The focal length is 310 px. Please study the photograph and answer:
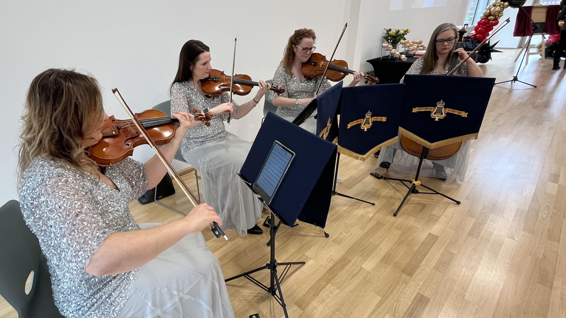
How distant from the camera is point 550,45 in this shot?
6918mm

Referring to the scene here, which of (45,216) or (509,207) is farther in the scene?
(509,207)

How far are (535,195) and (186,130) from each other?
268 cm

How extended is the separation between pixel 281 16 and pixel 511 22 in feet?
28.6

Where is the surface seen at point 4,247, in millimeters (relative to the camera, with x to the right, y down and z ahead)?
(-805, 255, 903)

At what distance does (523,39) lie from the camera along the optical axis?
8.82 meters

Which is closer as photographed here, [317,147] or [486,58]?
[317,147]

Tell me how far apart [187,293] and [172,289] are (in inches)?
2.3

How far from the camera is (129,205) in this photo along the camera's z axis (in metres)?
2.39

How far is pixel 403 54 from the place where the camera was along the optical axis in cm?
440

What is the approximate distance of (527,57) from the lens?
643 centimetres

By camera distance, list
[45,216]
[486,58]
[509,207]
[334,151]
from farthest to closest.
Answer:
[486,58], [509,207], [334,151], [45,216]

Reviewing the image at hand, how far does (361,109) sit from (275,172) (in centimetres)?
92

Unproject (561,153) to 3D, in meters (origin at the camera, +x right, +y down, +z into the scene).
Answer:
(2.81, -0.06, 3.14)

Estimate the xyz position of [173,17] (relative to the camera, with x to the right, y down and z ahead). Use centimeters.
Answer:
(-80, -104, 229)

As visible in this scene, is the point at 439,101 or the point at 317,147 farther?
the point at 439,101

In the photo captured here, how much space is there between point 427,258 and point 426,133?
86 cm

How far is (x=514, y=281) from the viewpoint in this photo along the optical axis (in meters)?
1.73

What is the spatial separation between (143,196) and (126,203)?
138cm

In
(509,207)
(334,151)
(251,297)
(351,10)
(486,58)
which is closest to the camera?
(334,151)

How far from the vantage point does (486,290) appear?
1.68 m

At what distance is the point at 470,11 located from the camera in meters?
7.71

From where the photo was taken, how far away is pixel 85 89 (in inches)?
36.6
